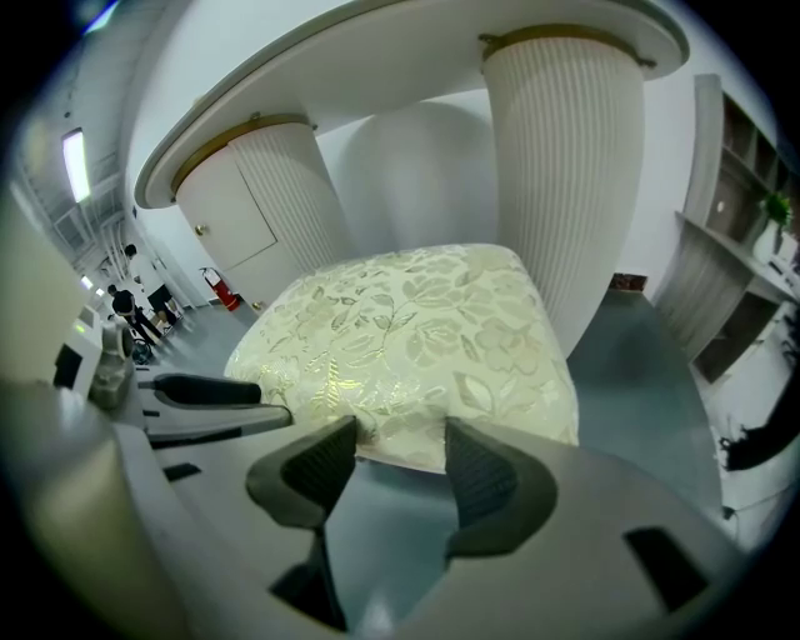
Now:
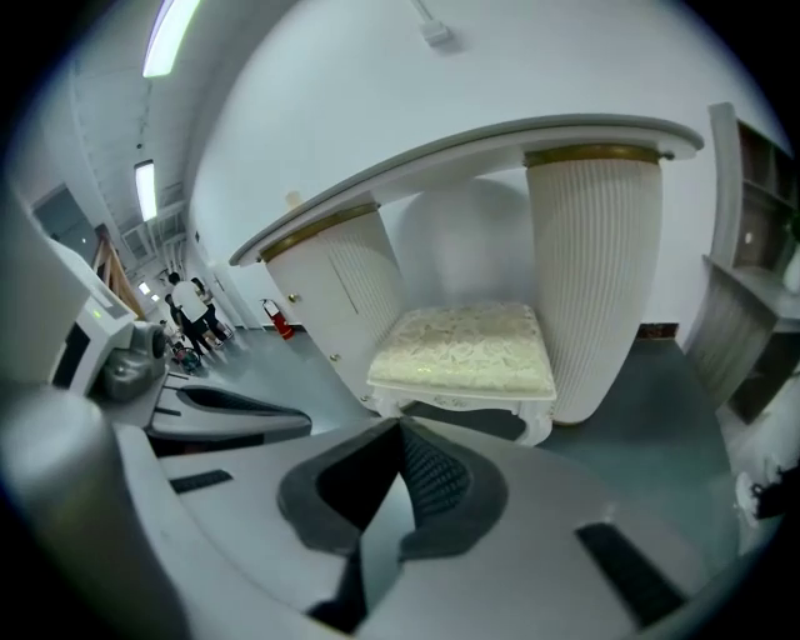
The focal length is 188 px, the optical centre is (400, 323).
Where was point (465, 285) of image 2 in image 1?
[421, 234]
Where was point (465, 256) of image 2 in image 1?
[421, 197]
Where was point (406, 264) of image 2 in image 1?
[350, 210]
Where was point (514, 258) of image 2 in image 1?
[480, 200]
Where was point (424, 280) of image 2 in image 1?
[372, 229]
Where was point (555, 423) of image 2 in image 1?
hidden
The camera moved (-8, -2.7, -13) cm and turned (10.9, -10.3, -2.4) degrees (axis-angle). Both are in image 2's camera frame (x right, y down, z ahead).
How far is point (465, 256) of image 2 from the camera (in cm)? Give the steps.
Same point in image 1: (421, 197)
Lens distortion: too large to triangulate
Depth by eye ≈ 74.4 cm
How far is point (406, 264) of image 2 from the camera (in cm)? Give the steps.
Same point in image 1: (350, 210)
Lens distortion: too large to triangulate
Depth by eye ≈ 87.1 cm
